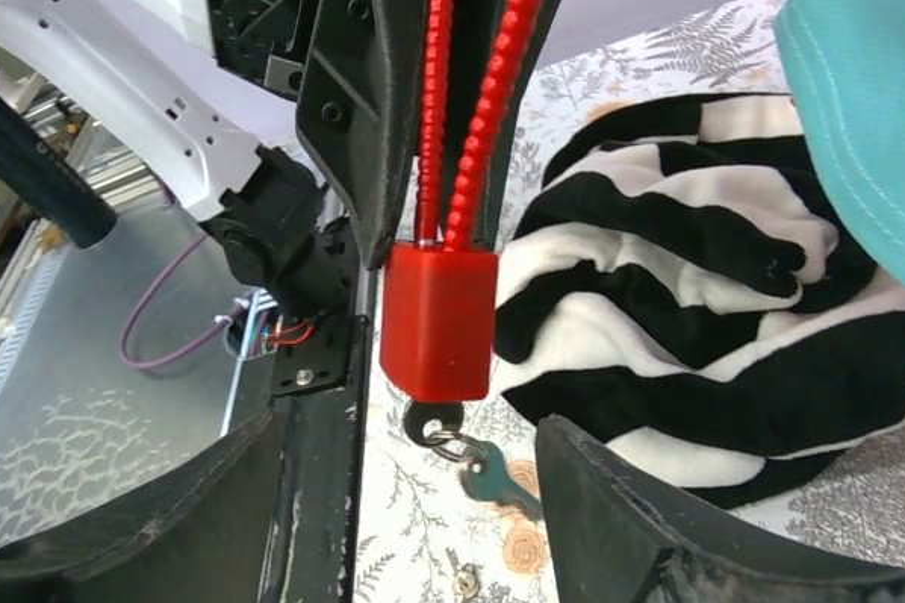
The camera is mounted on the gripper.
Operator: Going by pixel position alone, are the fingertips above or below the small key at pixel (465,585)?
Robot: above
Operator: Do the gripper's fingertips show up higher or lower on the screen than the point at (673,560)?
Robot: higher
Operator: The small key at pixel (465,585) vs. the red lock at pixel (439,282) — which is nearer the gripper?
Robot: the red lock
